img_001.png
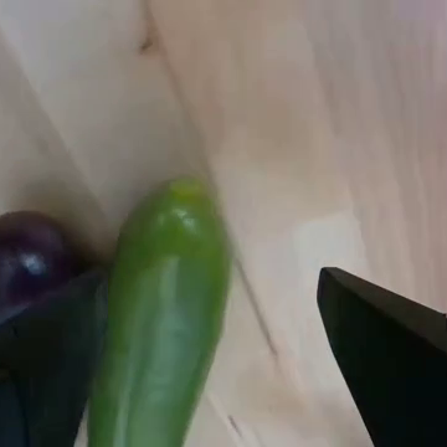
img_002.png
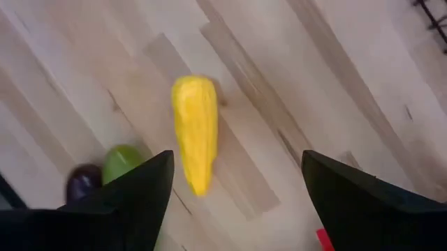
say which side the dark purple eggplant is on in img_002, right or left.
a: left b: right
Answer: a
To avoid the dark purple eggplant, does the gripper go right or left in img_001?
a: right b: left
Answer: a
